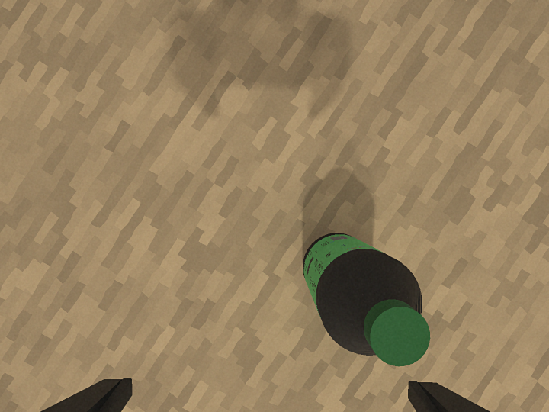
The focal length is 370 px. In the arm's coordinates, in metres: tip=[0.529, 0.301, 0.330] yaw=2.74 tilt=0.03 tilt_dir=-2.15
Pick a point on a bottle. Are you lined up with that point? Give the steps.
Bottle: pixel (366, 299)
Spot straight below the gripper: (270, 247)
Gap right in the picture ≈ 0.054 m
Gap up in the picture ≈ -0.006 m
Picture right, in the arm's axes = (cos(yaw), sin(yaw)) = (cos(2.74), sin(2.74)) = (-0.920, 0.391)
Picture up, in the arm's axes = (-sin(yaw), cos(yaw)) = (-0.391, -0.920)
Move = gap right * picture right + gap up * picture up = 0.054 * (-0.920, 0.391) + (-0.006) * (-0.391, -0.920) = (-0.047, 0.027) m
Target = tip + move = (0.529, 0.301) + (-0.047, 0.027) = (0.482, 0.328) m
Distance to move = sqrt((-0.047)^2 + 0.027^2) = 0.054 m
Lined up (within 0.02 m)? 0.054 >= 0.02, so no
